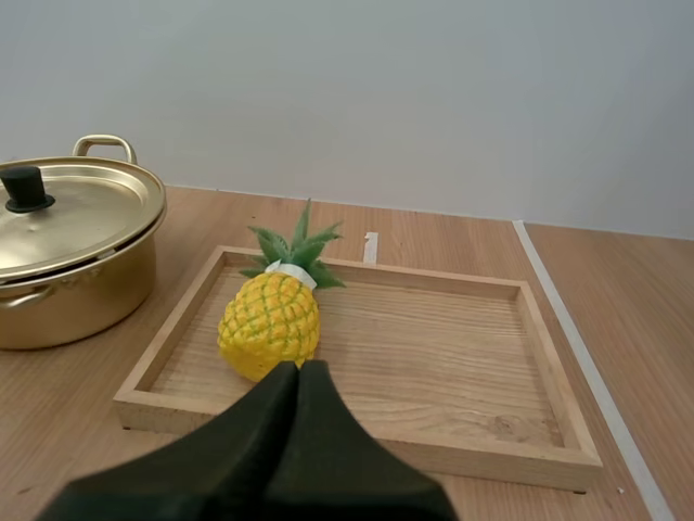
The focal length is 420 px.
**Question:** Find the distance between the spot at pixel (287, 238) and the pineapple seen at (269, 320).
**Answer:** 0.200 m

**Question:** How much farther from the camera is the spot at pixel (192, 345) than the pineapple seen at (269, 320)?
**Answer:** 0.054 m

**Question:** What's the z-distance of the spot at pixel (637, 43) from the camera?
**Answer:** 0.374 m

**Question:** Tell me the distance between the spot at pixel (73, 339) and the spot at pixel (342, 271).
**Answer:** 0.198 m

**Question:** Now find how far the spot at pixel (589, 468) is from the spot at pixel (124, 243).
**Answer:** 0.298 m

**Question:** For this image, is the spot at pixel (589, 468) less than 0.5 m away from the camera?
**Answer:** Yes

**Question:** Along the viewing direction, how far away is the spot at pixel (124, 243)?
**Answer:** 0.266 m

